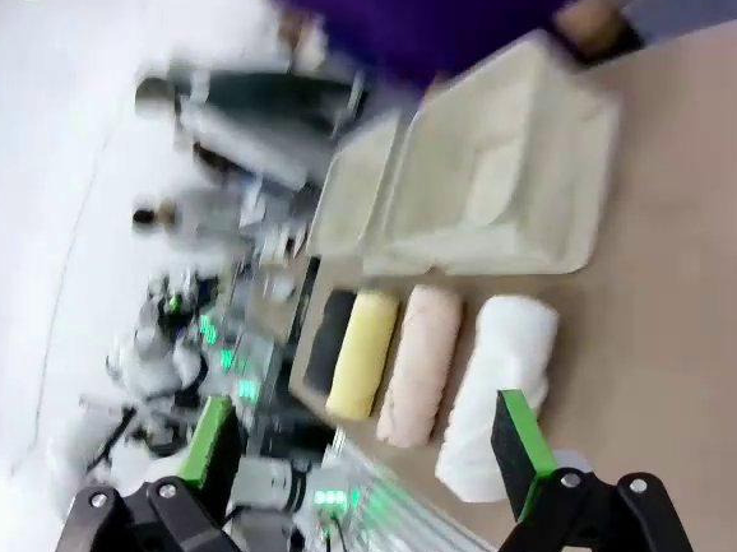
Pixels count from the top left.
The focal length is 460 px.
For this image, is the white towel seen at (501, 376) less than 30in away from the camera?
Yep.
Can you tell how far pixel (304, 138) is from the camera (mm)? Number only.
1921
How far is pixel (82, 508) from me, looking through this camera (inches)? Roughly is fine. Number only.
3
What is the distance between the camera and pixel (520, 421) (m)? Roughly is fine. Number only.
0.12
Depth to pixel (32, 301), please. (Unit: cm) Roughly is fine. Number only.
431
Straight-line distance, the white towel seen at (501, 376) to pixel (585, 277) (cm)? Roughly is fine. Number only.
14
